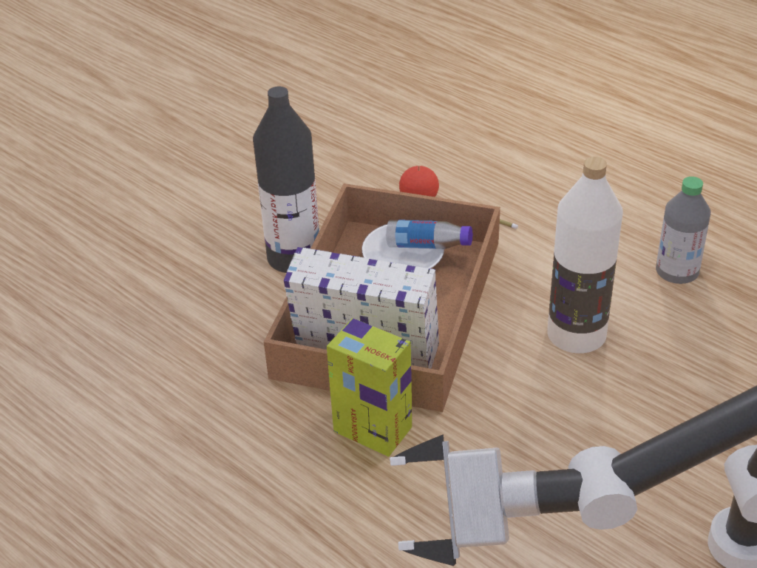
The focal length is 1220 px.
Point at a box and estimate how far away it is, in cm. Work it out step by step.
Position in the image: (362, 297)
Edge pixels: (286, 294), (437, 319)
Size in the image = √((437 - 286)² + (319 - 294)²) = 153 px
Real size ≈ 21.4 cm
Distance = focal length · real size / size in the image = 1220 · 21.4 / 153 = 170.6 cm
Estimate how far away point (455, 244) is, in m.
1.892
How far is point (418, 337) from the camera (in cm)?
168.9
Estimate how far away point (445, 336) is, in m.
1.817
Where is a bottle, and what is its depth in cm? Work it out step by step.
Position in the image: (684, 234)
Edge pixels: (662, 226), (706, 233)
Size in the image = √((706 - 662)² + (233 - 226)²) = 45 px
Real size ≈ 6.5 cm
Distance = focal length · real size / size in the image = 1220 · 6.5 / 45 = 176.2 cm
